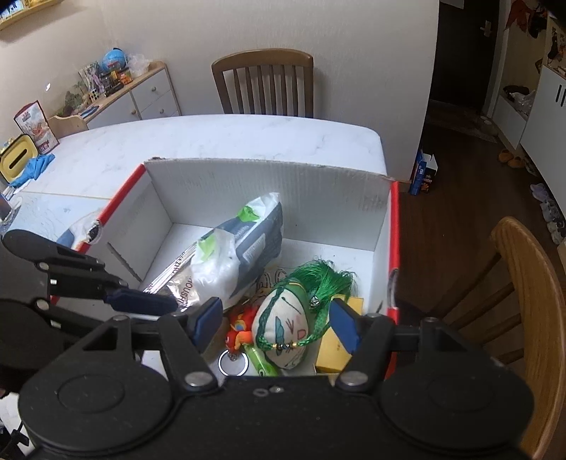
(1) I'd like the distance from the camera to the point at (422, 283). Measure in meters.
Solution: ~0.98 meters
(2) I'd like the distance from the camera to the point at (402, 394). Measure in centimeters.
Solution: ~5 centimeters
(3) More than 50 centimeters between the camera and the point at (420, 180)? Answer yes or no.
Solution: yes
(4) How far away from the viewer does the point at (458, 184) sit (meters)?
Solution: ~1.31 meters
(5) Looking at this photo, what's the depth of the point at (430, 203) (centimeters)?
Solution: ~123 centimeters
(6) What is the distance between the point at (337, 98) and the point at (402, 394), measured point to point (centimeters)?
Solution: ~110 centimeters
